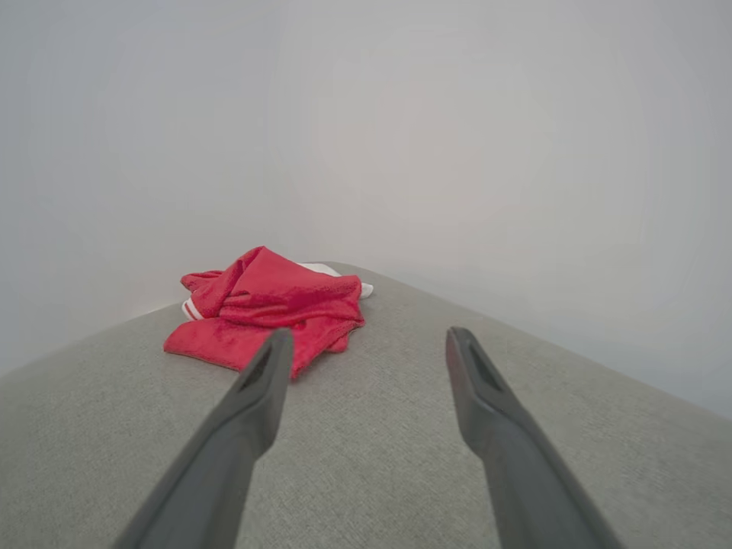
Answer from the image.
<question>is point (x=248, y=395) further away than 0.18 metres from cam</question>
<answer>no</answer>
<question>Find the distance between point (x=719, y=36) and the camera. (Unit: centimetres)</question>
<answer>Maybe 34 centimetres.</answer>
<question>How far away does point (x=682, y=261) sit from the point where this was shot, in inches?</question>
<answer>Approximately 16 inches.</answer>
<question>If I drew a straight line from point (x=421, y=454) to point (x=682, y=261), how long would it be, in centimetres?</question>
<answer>It comes to 38 centimetres.</answer>
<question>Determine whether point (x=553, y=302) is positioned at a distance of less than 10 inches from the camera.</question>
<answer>no</answer>
